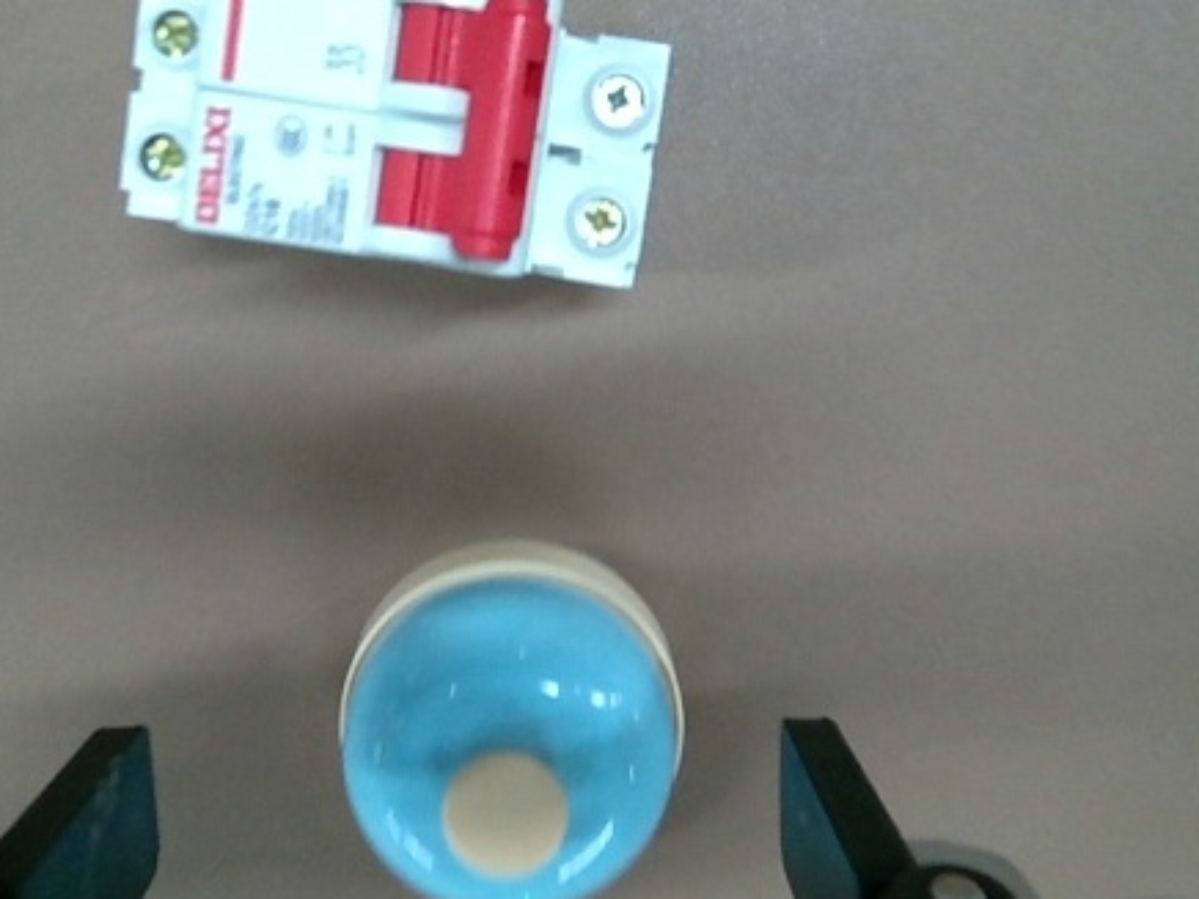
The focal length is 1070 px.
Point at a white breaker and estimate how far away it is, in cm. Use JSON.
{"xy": [325, 103], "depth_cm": 13.0}
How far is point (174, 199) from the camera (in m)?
0.154
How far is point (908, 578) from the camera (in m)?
0.203
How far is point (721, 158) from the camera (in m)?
0.194
